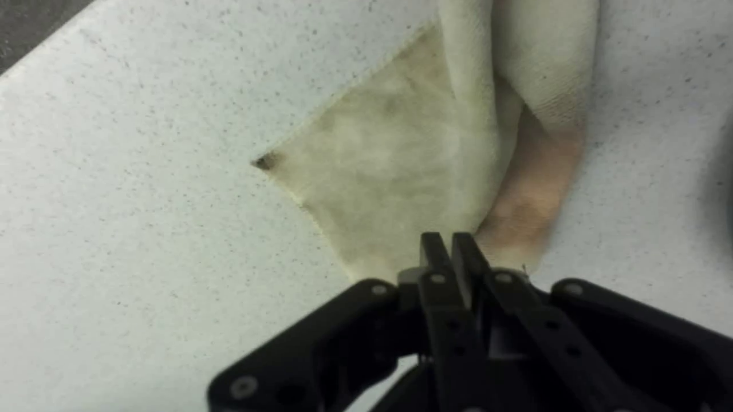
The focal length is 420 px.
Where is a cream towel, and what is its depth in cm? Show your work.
Pixel: (372, 166)
Opposite edges: (284, 140), (584, 140)
Apparent span = 584 − 284 = 300 px
Actual span ≈ 17.4 cm
Distance from the camera = focal length × actual span ÷ apparent span = 420 × 17.4 ÷ 300 = 24.4 cm
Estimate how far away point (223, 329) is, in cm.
35.4
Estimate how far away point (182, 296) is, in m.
0.330
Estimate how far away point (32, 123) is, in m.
0.249
